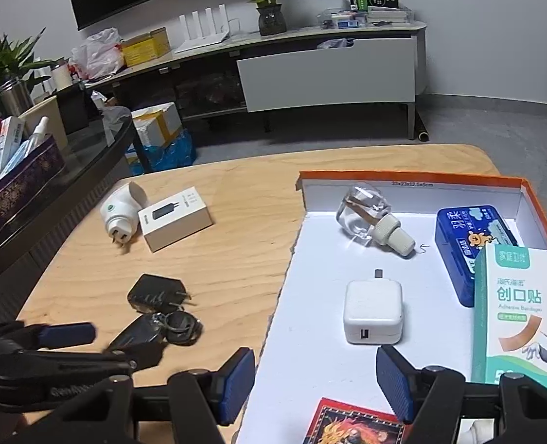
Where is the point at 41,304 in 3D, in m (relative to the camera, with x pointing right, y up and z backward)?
(-0.284, -0.088, -0.366)

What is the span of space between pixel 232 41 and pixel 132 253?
120.0 centimetres

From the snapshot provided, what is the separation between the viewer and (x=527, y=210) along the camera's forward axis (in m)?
0.279

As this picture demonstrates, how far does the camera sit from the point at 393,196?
34.7 cm

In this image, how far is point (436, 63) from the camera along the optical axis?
1428mm

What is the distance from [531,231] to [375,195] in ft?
0.498

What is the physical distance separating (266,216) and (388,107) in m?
1.419

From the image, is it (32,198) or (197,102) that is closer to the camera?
(32,198)

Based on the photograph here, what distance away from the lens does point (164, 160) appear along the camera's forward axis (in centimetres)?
129.0

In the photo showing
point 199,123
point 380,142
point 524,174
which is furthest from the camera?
point 199,123

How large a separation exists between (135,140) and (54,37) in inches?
61.13

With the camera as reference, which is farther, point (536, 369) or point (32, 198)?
point (32, 198)

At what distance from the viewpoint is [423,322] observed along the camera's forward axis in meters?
0.248

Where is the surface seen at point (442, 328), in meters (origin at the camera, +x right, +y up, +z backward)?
(0.124, -0.077, -0.239)

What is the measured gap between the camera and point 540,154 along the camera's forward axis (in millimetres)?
1127

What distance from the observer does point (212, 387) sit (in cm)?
9.6

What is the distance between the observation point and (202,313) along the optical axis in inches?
12.00

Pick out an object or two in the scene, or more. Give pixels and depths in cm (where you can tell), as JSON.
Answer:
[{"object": "white charger", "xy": [373, 313], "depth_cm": 23.3}, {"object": "blue tin", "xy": [472, 243]}, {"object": "red card pack", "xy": [353, 427], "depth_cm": 17.8}, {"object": "orange-rimmed box", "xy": [545, 229], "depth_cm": 24.1}, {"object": "bandage box", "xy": [528, 320], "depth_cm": 17.6}, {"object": "clear bottle", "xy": [373, 218]}]
